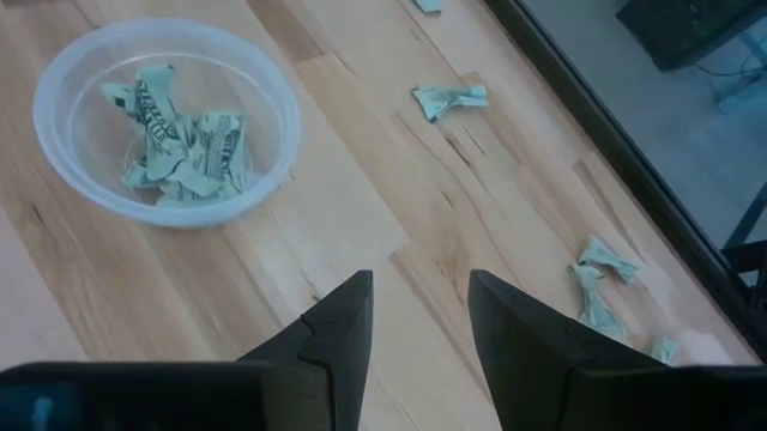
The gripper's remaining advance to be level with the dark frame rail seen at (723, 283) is 20.2cm.
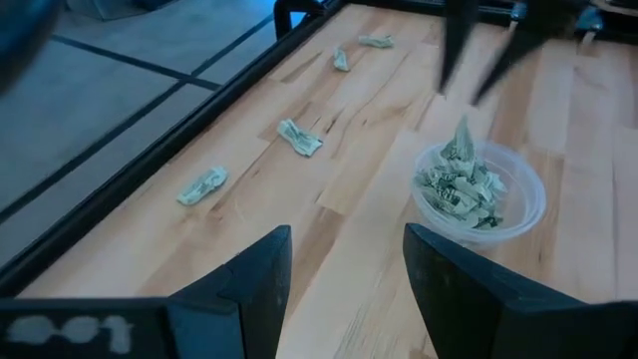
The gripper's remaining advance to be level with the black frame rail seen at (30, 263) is 14.8cm.
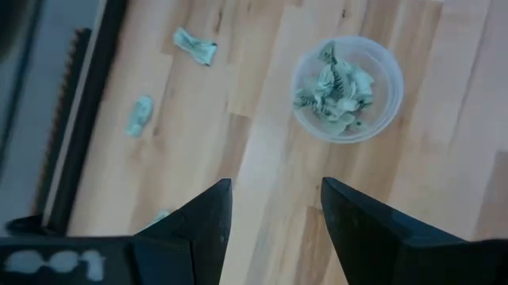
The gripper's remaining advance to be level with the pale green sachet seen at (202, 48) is 26.0cm.
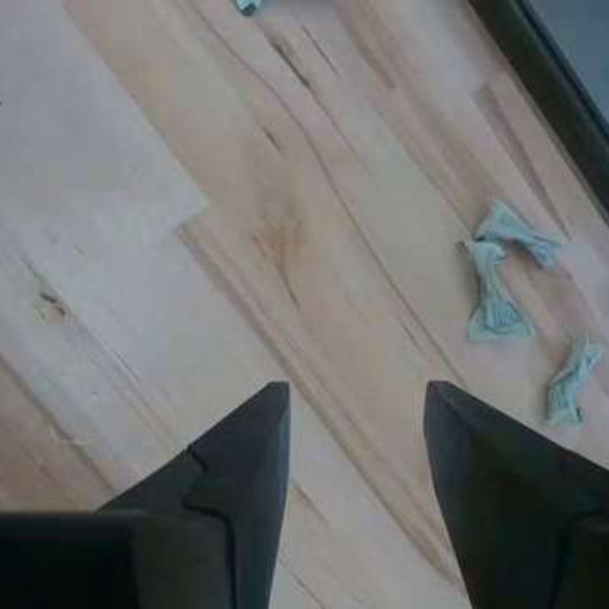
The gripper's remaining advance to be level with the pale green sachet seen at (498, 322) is 16.1cm.
